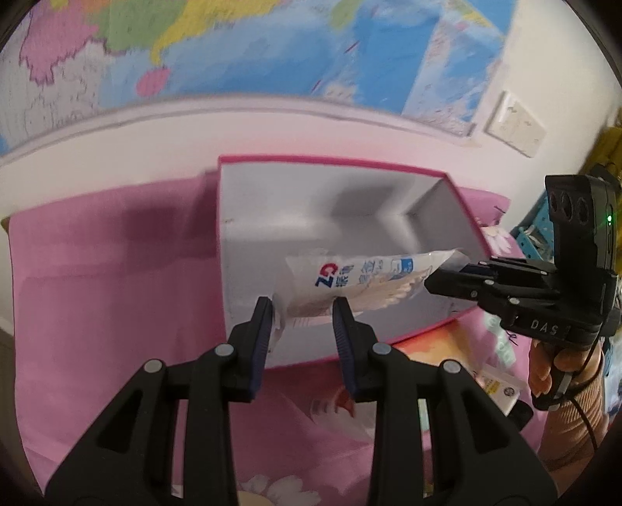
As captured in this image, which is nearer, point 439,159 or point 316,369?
point 316,369

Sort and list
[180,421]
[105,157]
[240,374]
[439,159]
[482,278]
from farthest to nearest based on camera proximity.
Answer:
[439,159]
[105,157]
[180,421]
[482,278]
[240,374]

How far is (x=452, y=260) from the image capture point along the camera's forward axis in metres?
0.15

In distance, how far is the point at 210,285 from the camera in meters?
0.23

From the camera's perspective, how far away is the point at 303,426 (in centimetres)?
16.8

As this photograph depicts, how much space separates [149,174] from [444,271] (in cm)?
30.4

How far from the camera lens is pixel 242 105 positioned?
0.20m

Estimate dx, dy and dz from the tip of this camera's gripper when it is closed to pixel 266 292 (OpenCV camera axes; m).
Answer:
(-0.033, 0.011, 0.096)

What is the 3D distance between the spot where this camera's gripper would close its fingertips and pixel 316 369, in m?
0.11

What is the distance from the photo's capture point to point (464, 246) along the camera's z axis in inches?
9.78

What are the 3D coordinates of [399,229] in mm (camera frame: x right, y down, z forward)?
(139, -22, 320)

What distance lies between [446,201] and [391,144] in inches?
4.12

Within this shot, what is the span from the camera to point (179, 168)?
0.773 ft

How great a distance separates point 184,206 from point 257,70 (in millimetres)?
163

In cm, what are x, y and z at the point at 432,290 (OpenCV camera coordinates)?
(9.5, 3.3, 15.3)

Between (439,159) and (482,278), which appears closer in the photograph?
(482,278)

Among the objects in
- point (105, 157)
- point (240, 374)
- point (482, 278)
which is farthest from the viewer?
point (105, 157)

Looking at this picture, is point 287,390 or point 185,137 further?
point 185,137

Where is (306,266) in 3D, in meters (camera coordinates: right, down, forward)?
(0.002, 0.009, 0.101)

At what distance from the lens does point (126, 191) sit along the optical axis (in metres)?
0.22

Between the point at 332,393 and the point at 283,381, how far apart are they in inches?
1.81

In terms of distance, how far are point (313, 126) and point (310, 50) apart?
8.7cm

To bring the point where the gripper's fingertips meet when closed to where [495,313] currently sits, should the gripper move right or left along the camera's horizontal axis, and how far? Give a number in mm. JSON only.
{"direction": "right", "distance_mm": 119}

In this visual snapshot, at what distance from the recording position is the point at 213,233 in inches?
10.53

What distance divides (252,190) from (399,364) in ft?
0.68

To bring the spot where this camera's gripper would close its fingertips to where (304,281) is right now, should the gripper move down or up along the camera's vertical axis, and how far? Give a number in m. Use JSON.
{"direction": "up", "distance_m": 0.019}

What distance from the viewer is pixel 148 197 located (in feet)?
0.74
